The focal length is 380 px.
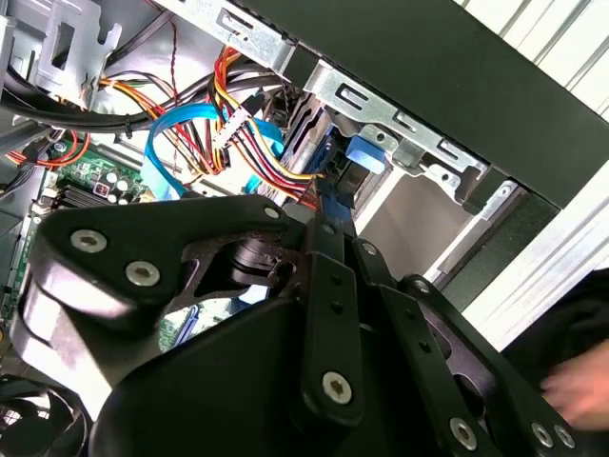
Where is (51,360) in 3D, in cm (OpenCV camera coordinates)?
(-4.9, 2.6, 7.3)

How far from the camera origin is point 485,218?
167mm

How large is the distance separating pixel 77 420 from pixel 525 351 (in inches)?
19.44

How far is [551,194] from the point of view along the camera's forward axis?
15.7 cm

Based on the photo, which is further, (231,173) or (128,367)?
(231,173)

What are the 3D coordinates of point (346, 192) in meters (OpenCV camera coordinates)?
(0.019, -0.014, 0.160)

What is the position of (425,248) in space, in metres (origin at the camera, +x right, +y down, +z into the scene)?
(0.072, 0.013, 0.219)

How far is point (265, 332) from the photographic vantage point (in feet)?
0.254

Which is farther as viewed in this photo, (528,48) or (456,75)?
(528,48)

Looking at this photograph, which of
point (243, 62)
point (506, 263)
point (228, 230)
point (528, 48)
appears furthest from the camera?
point (528, 48)

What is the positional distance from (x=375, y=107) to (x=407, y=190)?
0.148 metres

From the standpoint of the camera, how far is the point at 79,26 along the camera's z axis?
8.49 inches

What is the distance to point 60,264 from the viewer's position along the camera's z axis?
0.063 meters

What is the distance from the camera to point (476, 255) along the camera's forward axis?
0.557ft

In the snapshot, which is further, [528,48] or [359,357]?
[528,48]

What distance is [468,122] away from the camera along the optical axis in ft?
0.464

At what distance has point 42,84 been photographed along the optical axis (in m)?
0.229

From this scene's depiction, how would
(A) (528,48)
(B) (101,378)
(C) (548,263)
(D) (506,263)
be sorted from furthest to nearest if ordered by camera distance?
(C) (548,263), (A) (528,48), (D) (506,263), (B) (101,378)

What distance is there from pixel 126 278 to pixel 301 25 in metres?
0.100

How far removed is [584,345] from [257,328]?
0.504 meters

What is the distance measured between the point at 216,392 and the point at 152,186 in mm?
86

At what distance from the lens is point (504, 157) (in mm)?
149

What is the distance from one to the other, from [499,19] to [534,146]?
19.6 centimetres
